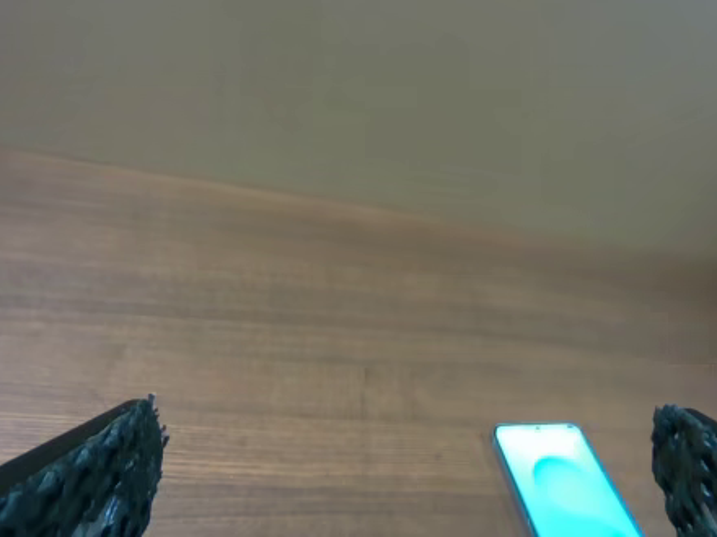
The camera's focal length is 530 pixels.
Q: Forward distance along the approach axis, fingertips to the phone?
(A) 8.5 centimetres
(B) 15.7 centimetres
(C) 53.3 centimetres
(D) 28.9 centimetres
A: (B)
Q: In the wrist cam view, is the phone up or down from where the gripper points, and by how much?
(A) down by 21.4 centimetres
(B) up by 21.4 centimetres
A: (A)
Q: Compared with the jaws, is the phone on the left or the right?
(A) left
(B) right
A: (B)
